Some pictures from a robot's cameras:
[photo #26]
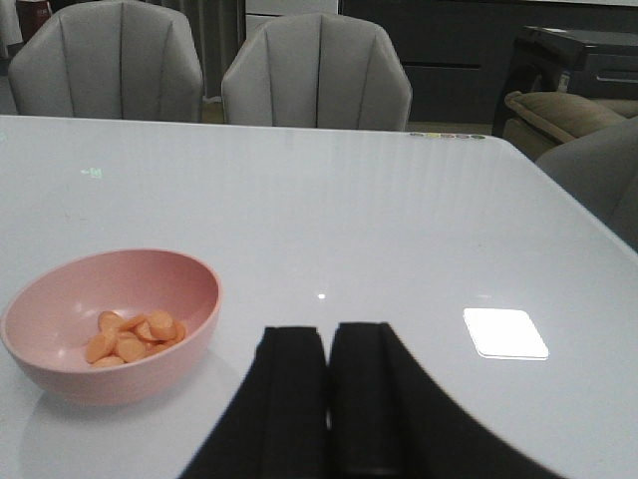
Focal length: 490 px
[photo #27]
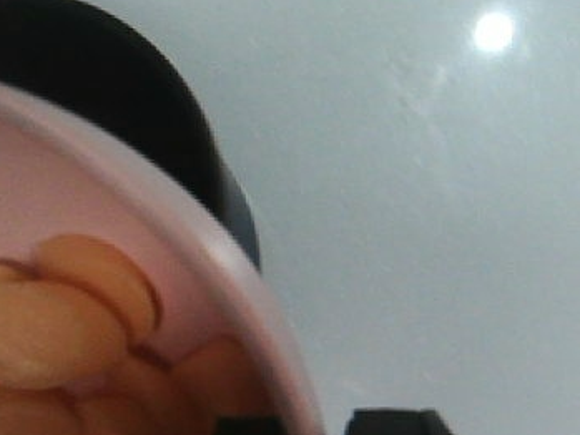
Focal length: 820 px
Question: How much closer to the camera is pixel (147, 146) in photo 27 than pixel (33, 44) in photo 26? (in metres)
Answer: 0.897 m

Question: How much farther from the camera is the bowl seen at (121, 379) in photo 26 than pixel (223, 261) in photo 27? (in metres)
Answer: 0.167 m

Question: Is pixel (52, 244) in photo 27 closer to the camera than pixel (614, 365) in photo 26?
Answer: Yes

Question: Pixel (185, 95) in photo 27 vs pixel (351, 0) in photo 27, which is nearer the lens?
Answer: Pixel (185, 95) in photo 27

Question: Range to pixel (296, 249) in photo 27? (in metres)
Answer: Approximately 0.342 m

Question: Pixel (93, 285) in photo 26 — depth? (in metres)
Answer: Approximately 0.370 m

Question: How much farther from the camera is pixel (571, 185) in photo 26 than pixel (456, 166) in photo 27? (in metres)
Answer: 0.388 m

